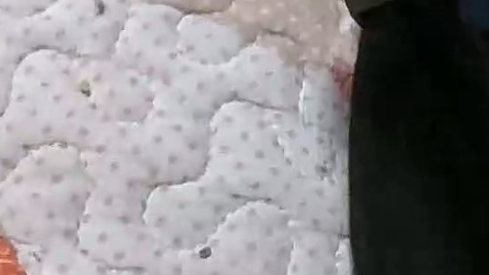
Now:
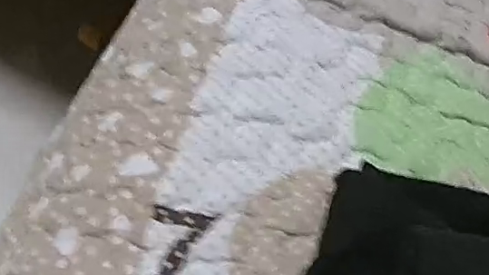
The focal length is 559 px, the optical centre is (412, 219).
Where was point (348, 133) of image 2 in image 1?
out of view
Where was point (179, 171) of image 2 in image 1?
out of view
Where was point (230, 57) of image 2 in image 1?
out of view
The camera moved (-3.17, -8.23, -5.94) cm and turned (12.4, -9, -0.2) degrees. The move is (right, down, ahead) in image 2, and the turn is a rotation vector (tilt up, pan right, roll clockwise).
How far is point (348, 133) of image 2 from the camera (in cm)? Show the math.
In image 1: out of view, so can't triangulate
Estimated depth ≈ 23.7 cm
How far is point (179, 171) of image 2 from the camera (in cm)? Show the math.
In image 1: out of view, so can't triangulate
Estimated depth ≈ 20.3 cm
